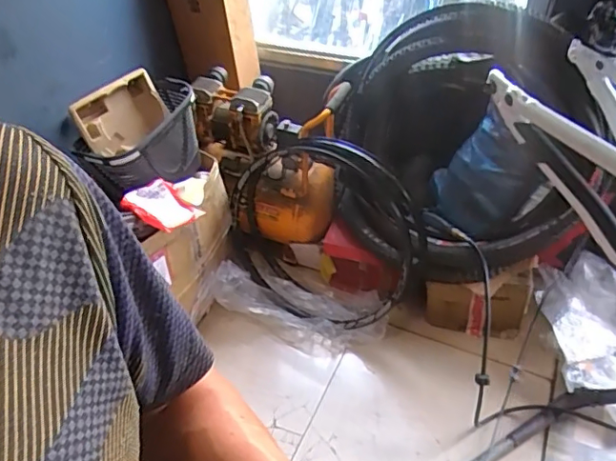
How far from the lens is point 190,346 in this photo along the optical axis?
371 mm

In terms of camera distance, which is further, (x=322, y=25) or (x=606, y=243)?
(x=322, y=25)

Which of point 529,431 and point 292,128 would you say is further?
point 292,128

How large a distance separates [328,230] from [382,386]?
1.712 feet

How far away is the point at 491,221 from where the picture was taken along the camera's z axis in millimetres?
1511

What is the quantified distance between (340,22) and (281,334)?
53.34 inches

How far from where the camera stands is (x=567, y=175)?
833 millimetres

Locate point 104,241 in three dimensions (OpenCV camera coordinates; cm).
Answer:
(-10.3, 0.6, 27.5)

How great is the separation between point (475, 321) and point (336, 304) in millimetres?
431

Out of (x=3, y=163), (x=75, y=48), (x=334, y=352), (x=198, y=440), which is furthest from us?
(x=334, y=352)

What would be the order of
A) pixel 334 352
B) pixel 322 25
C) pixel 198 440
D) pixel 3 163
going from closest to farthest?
pixel 3 163, pixel 198 440, pixel 334 352, pixel 322 25

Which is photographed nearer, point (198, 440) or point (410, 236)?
point (198, 440)

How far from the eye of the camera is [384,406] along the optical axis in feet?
5.066

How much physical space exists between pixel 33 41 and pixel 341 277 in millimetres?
1119

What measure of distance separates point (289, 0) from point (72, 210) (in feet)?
7.356

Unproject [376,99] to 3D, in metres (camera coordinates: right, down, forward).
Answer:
(0.205, -0.395, 1.642)

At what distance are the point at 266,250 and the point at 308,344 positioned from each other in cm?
38.2

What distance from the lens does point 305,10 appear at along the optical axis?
2595 mm

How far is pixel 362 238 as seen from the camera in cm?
170.9

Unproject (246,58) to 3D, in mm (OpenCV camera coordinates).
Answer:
(-198, -553, 1753)

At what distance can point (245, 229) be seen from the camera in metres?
1.905

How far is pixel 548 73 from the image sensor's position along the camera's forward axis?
4.352ft

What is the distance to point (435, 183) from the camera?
174.3 cm
